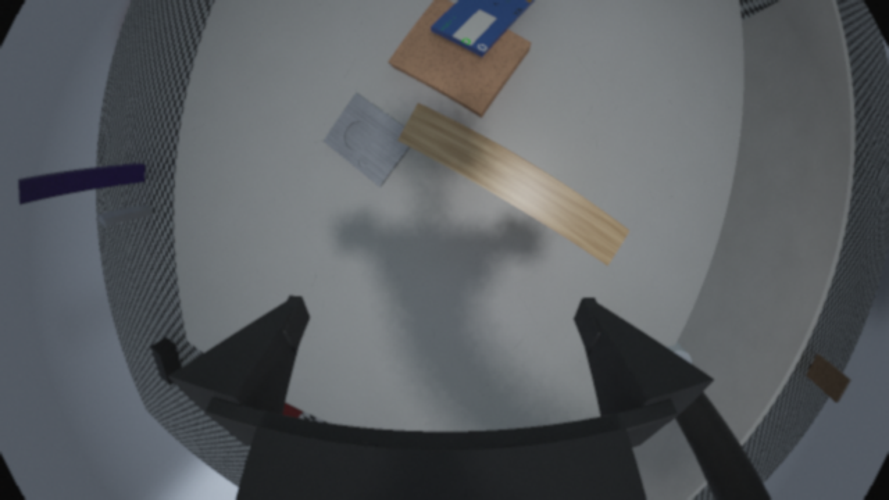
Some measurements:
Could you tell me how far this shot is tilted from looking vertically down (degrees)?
16°
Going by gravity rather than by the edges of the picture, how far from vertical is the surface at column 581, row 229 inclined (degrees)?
90°
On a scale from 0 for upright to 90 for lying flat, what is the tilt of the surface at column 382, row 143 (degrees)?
90°
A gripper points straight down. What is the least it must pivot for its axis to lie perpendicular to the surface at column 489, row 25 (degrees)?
16°
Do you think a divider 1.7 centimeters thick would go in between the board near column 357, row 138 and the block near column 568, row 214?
yes
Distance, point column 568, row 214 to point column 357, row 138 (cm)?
27.7 centimeters
